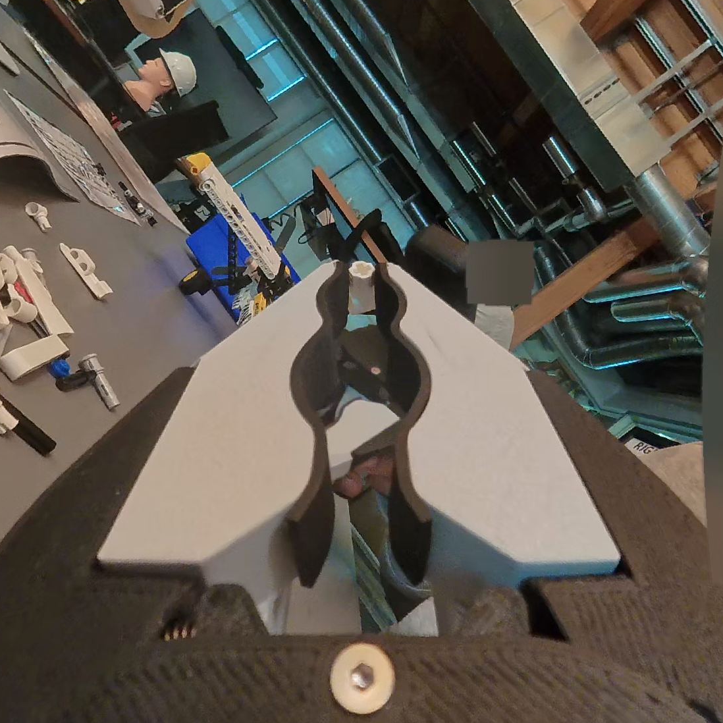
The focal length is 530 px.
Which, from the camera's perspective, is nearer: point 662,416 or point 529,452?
point 529,452

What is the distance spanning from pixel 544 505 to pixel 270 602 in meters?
0.041

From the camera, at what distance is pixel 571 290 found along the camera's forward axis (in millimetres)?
3214

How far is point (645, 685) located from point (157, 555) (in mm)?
54

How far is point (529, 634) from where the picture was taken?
6.3cm

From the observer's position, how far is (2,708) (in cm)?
5.5

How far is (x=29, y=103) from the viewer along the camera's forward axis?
0.444 metres

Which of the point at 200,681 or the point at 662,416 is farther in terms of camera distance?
the point at 662,416

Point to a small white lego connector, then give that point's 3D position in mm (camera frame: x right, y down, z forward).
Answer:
[359,293], at (0, -18, 134)

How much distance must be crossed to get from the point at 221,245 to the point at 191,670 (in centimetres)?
72.1

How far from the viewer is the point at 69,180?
402 millimetres

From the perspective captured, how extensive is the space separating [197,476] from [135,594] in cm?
1.7

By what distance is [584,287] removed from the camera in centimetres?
321.2

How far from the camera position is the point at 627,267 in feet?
11.758

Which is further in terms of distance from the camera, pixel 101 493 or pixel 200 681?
pixel 101 493

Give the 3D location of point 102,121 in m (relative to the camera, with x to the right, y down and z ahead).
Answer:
(-0.407, -0.383, 0.817)

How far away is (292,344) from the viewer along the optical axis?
0.329 feet

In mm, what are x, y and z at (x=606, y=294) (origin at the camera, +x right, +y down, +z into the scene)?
(1585, -446, 3354)
